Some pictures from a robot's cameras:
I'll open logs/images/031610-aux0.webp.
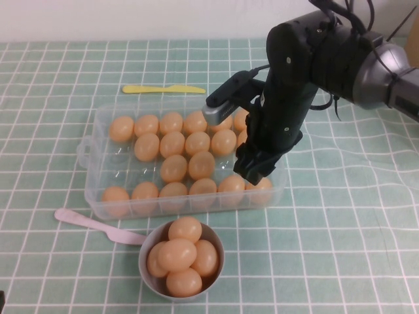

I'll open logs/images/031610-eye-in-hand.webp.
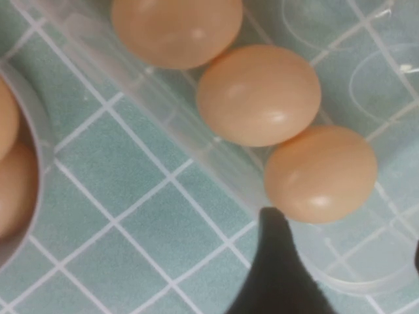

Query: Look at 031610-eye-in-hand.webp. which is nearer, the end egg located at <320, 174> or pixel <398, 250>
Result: The end egg located at <320, 174>.
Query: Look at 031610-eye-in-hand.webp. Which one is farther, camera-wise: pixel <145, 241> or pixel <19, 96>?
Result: Pixel <145, 241>.
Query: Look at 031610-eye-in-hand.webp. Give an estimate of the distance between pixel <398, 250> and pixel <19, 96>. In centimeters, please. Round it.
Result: 20 centimeters.
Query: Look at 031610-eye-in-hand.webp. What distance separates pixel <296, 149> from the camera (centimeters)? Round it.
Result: 17 centimeters.
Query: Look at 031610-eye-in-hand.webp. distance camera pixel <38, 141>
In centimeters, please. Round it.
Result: 15 centimeters.
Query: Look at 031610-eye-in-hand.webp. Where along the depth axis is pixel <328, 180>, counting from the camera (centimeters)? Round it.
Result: 16 centimeters.
